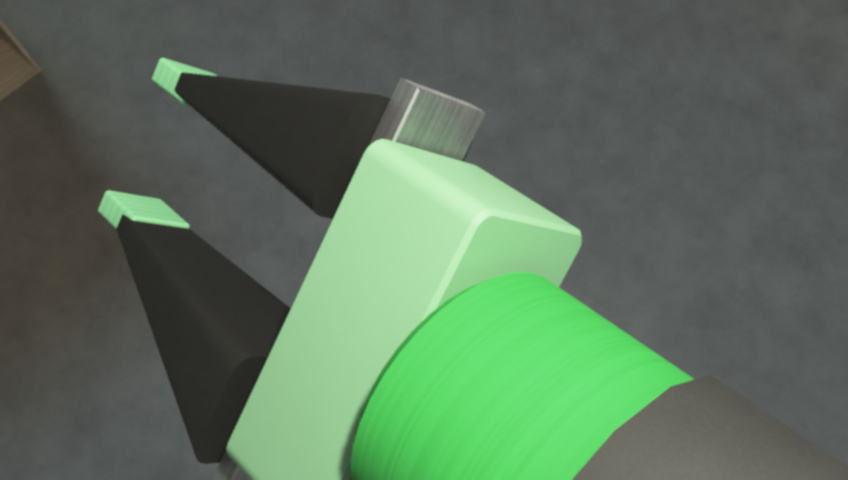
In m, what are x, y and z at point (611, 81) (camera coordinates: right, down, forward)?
(0.276, -0.233, 1.446)

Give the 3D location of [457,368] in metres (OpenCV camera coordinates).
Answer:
(0.006, 0.022, 0.165)

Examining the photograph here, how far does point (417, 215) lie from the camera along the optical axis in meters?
0.181

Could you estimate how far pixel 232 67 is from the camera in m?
1.453

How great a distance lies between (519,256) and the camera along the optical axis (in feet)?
0.618

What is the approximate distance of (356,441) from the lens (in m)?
0.175

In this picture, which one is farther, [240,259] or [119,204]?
[240,259]

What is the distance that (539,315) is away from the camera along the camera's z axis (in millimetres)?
172

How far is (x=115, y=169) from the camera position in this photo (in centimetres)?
140.6

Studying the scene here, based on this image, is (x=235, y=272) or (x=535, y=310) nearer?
(x=535, y=310)

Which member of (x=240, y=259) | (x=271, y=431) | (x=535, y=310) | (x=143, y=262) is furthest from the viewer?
(x=240, y=259)

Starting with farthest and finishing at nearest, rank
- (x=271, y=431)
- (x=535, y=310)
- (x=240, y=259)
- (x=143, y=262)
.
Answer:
1. (x=240, y=259)
2. (x=143, y=262)
3. (x=271, y=431)
4. (x=535, y=310)

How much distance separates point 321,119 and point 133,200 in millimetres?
86

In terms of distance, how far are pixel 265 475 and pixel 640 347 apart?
0.080 metres

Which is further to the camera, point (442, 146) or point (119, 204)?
point (119, 204)

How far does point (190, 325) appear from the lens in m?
0.222

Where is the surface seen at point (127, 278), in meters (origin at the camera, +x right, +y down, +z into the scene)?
(-0.410, 0.053, 1.358)

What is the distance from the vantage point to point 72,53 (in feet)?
4.792

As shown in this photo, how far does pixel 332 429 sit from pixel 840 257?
1319 mm

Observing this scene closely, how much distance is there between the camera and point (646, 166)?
140.6cm

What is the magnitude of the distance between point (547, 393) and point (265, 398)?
68 mm

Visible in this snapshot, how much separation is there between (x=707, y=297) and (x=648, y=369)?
123.7 cm
